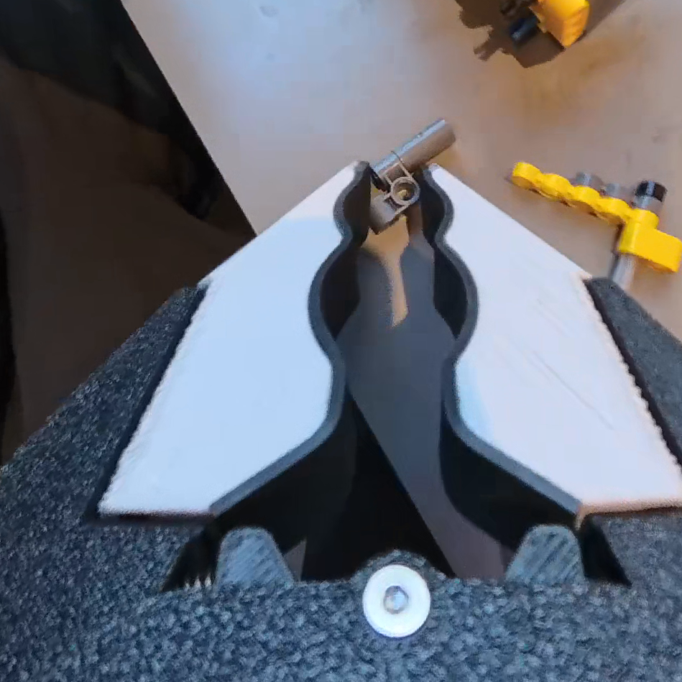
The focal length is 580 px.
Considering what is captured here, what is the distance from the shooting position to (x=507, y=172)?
0.147 metres

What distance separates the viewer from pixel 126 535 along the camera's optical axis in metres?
0.068

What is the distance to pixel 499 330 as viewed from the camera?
3.38 inches

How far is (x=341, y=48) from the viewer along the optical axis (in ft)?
0.495

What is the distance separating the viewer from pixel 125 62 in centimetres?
26.8

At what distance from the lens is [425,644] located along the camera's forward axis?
5.5 centimetres

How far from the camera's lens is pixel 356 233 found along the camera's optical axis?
0.400 ft

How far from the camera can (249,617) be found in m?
0.057

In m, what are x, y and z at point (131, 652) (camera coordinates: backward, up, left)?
(-0.056, -0.024, 0.017)

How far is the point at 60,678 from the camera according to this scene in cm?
5.6
